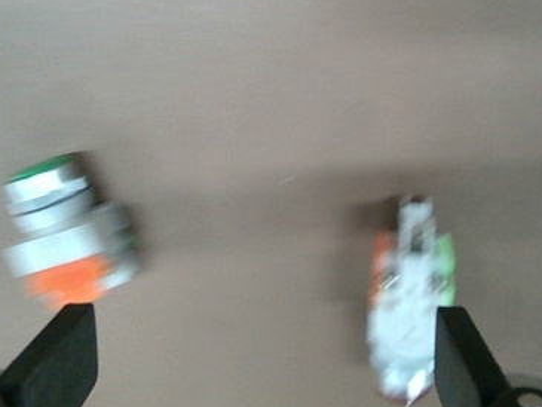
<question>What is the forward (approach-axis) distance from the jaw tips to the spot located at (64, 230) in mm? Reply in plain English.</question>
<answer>The spot located at (64, 230) is 81 mm ahead.</answer>
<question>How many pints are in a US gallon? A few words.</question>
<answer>Eight pints</answer>
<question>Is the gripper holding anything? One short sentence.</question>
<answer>No, the gripper's jaws are open and aren't holding anything.</answer>
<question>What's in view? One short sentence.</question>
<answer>Two blurry white or silvery objects with orange and green parts lie on a plain greyish-brown surface, with two black gripper jaws at the bottom.</answer>
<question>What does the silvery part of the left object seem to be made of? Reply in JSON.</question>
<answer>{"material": "metal"}</answer>
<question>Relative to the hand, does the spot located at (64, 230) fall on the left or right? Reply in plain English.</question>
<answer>Left, that's it.</answer>
